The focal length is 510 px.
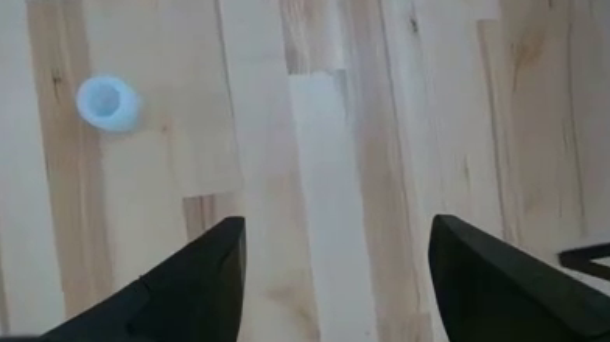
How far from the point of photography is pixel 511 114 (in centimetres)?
40.8

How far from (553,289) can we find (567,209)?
39.0 cm

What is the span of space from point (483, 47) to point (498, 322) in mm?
365

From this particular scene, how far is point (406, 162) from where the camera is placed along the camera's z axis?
0.393 meters

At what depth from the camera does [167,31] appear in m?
0.361

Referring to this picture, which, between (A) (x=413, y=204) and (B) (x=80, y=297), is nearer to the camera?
(B) (x=80, y=297)

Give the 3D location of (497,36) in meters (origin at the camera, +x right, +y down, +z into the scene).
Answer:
(0.154, -0.108, 0.404)

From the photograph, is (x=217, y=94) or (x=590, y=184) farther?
(x=590, y=184)

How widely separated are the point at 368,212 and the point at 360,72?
107 mm

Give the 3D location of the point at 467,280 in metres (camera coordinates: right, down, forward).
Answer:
(0.028, 0.019, 0.087)

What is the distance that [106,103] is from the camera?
11.85 inches

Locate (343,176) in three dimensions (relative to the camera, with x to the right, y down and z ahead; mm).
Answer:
(29, 4, 385)

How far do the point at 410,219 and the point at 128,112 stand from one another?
22.2 centimetres

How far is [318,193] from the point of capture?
0.382 meters

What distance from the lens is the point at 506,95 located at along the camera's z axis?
1.334 feet

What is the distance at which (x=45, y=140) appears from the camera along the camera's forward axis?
34.8cm

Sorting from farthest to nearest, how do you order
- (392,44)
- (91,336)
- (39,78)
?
1. (392,44)
2. (39,78)
3. (91,336)

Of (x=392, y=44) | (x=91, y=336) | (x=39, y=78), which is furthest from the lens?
(x=392, y=44)

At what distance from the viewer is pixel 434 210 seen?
0.398 meters

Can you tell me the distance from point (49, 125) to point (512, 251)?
1.121ft

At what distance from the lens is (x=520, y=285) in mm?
73

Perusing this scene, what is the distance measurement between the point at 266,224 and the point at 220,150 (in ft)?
0.213
